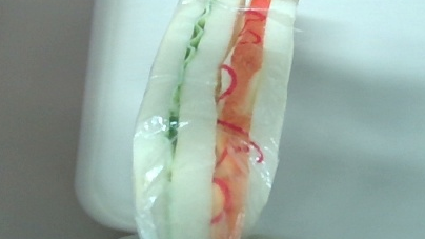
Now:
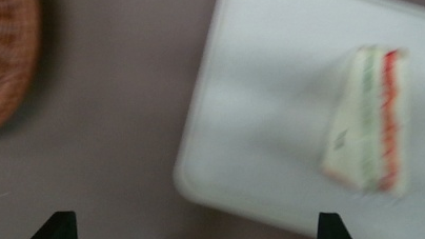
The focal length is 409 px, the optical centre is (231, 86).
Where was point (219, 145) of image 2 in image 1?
hidden
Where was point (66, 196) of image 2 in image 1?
out of view
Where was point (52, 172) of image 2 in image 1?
out of view
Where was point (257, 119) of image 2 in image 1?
hidden
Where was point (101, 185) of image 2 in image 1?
out of view
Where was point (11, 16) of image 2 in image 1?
out of view
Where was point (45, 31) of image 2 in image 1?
out of view
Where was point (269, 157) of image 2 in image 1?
hidden
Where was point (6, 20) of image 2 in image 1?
out of view
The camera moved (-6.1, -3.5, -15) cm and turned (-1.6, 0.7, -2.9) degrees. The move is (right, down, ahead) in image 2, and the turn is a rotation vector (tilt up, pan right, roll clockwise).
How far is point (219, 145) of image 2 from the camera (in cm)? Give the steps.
In image 1: hidden, so can't triangulate
Estimated depth: about 44.8 cm
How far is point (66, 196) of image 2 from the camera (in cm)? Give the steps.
In image 1: out of view, so can't triangulate
Estimated depth: about 49.0 cm
